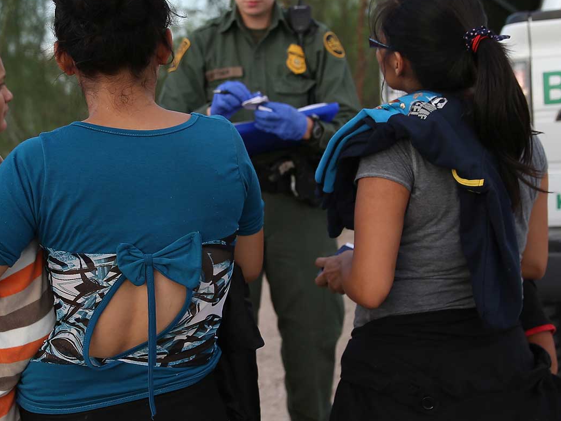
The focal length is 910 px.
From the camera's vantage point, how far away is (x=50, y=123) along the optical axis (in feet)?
32.1

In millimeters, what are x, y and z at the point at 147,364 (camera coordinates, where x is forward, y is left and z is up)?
(1723, 255, -295)

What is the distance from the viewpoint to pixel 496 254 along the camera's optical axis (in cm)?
200

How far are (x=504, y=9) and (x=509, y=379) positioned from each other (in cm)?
536

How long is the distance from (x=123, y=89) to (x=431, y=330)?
0.91 meters

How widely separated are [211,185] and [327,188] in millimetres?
458

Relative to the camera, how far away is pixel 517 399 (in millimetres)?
2118

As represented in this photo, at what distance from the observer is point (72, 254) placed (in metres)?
1.63

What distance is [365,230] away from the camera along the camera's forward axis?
1998 millimetres

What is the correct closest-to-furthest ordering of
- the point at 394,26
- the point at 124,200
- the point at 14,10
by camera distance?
the point at 124,200, the point at 394,26, the point at 14,10

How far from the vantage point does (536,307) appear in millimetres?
2331

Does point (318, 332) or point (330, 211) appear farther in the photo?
point (318, 332)

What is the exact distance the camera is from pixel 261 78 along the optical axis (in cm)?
339

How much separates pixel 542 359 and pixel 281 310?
1272 millimetres

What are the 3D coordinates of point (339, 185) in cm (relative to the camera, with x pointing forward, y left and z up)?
(212, -13, 6)

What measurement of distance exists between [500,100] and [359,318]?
0.63m

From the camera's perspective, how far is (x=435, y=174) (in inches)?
79.2

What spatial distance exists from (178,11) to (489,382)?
1.08 m

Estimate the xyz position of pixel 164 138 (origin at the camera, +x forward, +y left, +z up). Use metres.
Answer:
(1.66, 0.21, 0.13)

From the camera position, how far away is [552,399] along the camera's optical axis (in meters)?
2.17

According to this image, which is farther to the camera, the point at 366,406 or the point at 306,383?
the point at 306,383

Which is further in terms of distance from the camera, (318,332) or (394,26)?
(318,332)

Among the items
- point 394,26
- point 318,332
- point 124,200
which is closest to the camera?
point 124,200
